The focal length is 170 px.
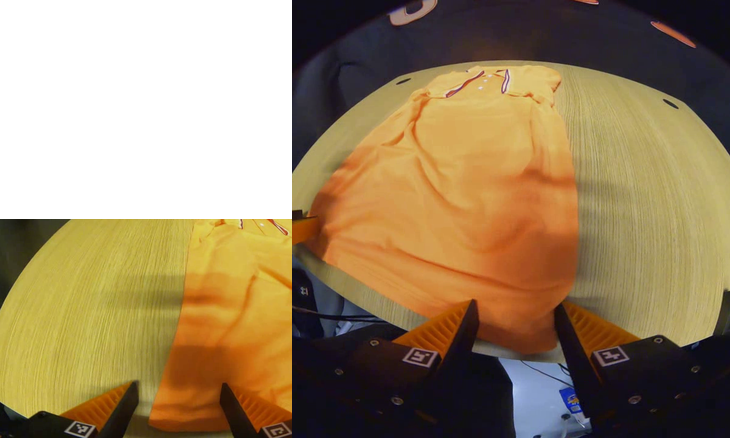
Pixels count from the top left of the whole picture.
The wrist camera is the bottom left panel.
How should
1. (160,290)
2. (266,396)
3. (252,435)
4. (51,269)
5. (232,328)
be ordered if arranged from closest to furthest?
1. (252,435)
2. (266,396)
3. (232,328)
4. (160,290)
5. (51,269)

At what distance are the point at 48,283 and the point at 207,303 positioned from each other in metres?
0.257

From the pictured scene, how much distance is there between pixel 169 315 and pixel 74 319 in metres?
0.120

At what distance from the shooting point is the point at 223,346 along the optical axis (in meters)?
0.151

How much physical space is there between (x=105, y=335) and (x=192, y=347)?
0.095 meters

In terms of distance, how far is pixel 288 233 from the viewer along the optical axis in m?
0.203

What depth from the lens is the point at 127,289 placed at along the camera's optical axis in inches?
8.29

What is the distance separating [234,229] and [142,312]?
0.794ft

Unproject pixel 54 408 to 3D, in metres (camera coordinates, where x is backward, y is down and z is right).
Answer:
(-0.157, 0.106, -0.112)

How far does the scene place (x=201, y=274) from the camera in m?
0.196

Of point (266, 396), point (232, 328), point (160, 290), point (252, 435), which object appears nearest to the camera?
point (252, 435)

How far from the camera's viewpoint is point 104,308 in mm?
203

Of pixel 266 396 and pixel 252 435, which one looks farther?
pixel 266 396

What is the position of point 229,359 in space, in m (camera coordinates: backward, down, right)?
(-0.144, 0.035, 0.077)

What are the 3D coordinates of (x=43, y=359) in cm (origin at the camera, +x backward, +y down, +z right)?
(-18.8, 4.6, -13.3)

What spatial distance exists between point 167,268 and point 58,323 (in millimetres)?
170

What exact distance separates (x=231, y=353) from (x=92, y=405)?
132mm

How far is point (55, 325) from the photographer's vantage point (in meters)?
0.207

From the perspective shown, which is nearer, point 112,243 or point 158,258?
point 158,258

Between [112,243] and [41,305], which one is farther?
[112,243]

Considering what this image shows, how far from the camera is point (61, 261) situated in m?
0.276

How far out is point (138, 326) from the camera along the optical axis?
0.602 ft

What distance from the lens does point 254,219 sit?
245 millimetres
